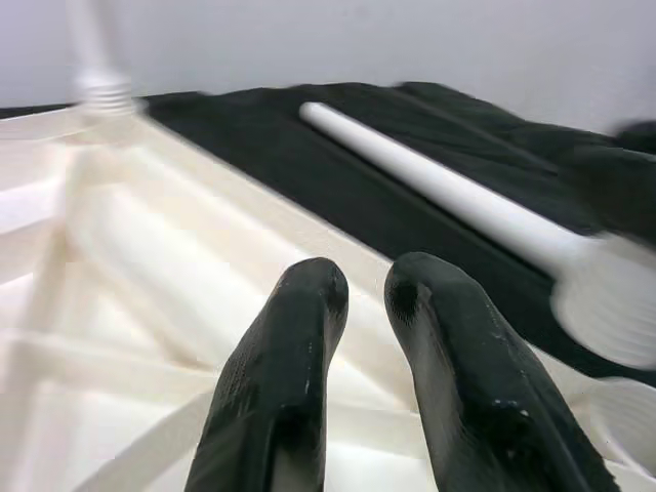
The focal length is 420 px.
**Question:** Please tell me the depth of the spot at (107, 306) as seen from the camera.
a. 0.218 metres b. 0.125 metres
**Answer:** a

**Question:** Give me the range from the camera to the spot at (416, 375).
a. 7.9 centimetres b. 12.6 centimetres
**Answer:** a

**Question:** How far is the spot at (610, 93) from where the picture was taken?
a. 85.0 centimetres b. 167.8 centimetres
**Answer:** a

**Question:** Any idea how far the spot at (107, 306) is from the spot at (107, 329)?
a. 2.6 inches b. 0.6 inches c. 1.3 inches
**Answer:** b

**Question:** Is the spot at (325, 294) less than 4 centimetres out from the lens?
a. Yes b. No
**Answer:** b

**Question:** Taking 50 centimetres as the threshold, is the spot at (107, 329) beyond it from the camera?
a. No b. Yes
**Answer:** a

